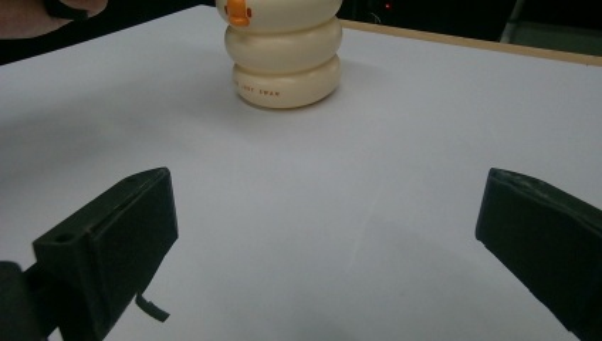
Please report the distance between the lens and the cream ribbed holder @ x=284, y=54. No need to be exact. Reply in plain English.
From the viewpoint of this photo, the cream ribbed holder @ x=284, y=54 is 0.23 metres away.
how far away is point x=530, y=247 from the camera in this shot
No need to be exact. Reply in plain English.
As far as I can tell, point x=530, y=247 is 0.07 metres from the camera.
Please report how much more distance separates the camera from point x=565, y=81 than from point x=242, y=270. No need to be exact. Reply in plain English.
The distance from the camera to point x=565, y=81 exceeds that to point x=242, y=270 by 0.13 metres.
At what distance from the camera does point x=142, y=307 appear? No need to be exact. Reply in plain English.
Point x=142, y=307 appears at a camera distance of 0.14 metres.
